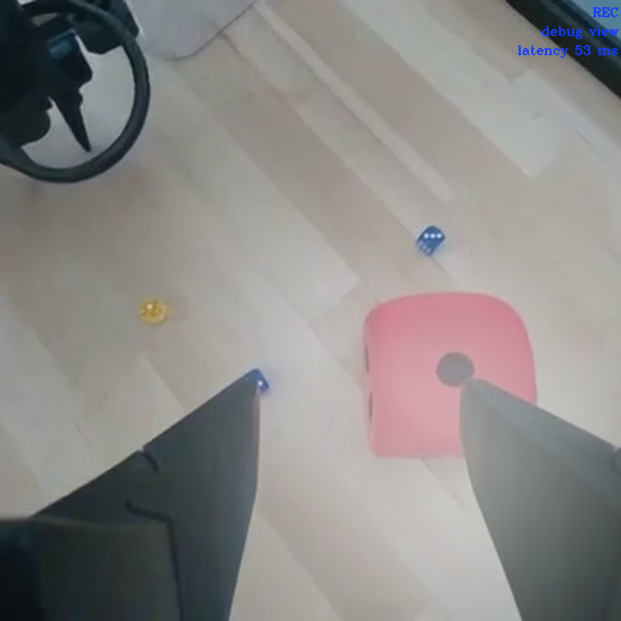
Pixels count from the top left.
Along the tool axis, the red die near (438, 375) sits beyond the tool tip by 0.147 m.
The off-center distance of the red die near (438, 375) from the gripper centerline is 0.050 m right.
